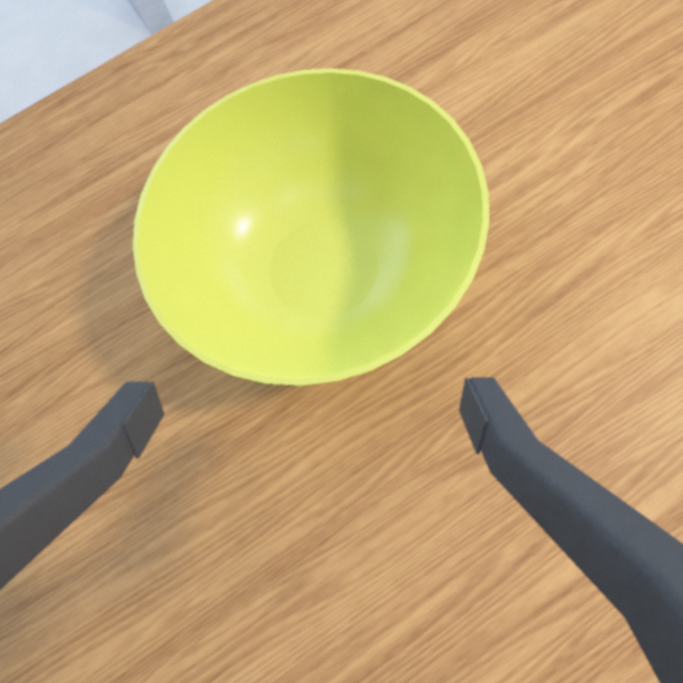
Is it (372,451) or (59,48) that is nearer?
(372,451)

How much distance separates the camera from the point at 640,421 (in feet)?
0.752

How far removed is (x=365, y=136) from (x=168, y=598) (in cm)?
32.1

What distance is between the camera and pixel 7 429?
10.70 inches

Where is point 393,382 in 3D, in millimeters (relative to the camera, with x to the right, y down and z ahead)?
(34, 27, 251)

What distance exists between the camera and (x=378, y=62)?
12.91 inches

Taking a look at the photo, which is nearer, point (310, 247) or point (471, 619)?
point (471, 619)

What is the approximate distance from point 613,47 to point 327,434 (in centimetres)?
37.9

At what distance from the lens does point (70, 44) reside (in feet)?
4.191

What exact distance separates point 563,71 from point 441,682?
43.0cm

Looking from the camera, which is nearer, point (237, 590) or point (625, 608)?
point (625, 608)

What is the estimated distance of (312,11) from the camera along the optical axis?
353mm

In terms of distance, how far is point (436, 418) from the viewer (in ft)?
0.795

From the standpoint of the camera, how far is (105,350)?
28.1 centimetres

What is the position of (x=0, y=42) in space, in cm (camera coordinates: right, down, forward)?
(-119.3, -104.7, 132.1)

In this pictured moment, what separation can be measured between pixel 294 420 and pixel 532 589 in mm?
167

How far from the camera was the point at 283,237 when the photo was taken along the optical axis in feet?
0.937

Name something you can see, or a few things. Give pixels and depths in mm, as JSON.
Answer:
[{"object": "bowl", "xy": [311, 226], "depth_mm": 286}]
